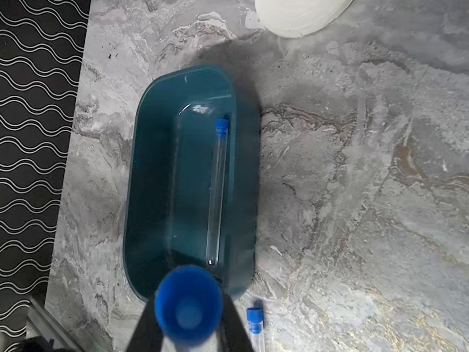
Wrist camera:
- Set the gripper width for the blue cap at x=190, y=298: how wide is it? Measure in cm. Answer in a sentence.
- The real-world width of the blue cap at x=190, y=298 is close to 1.6 cm.
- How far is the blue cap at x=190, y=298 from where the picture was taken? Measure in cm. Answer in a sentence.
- Relative to the camera, the blue cap at x=190, y=298 sits at a depth of 7.7 cm.
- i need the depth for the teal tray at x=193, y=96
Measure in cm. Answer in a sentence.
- The estimated depth of the teal tray at x=193, y=96 from the camera is 41.6 cm.
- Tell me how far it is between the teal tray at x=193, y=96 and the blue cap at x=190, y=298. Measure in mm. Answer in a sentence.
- The distance separating the teal tray at x=193, y=96 and the blue cap at x=190, y=298 is roughly 349 mm.
